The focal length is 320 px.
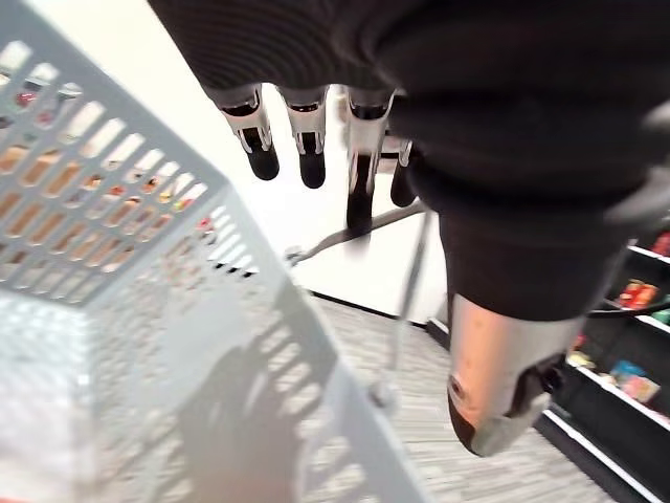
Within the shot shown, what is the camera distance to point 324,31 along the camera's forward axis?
6.5 centimetres

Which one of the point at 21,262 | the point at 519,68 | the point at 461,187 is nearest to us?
the point at 519,68

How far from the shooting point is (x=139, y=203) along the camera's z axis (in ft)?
0.873

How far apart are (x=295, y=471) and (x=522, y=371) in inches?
4.05

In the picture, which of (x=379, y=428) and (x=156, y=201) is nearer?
(x=379, y=428)

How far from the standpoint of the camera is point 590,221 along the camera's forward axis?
6.8 centimetres

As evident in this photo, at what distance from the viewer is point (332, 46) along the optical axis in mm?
68

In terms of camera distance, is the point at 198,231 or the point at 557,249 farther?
the point at 198,231

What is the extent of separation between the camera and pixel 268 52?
7.3 centimetres

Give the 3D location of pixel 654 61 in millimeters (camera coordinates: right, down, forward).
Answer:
(44, -28, 44)

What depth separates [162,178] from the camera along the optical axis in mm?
264

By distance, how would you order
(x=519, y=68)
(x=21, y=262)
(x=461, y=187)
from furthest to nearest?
(x=21, y=262), (x=461, y=187), (x=519, y=68)

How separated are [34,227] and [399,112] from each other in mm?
292

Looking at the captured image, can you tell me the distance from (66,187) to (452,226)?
278 mm

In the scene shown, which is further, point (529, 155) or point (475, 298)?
point (475, 298)

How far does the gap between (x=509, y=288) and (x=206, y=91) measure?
0.101 m

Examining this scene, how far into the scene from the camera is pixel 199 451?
16.5 cm

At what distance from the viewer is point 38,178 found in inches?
8.86

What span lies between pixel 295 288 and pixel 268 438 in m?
0.081

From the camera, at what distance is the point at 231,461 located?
0.505 ft

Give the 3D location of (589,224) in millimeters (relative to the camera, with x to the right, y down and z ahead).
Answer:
(53, -8, 69)

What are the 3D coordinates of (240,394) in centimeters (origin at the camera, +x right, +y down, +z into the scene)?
(-5.6, 7.2, 17.2)
